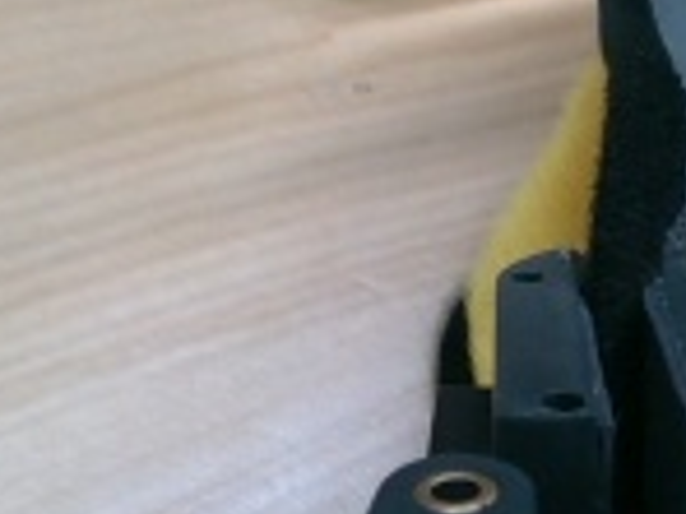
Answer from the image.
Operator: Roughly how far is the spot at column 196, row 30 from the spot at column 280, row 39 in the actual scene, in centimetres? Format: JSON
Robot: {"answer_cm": 2.0}
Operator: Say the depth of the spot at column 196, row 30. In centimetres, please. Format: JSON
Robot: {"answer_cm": 25.4}
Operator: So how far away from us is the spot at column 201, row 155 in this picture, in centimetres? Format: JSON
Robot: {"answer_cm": 22.5}
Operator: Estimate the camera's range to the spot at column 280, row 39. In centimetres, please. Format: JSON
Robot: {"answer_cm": 25.7}
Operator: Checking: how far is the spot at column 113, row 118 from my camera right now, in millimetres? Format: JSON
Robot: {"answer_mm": 228}
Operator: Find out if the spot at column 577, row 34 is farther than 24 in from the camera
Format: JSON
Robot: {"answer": false}
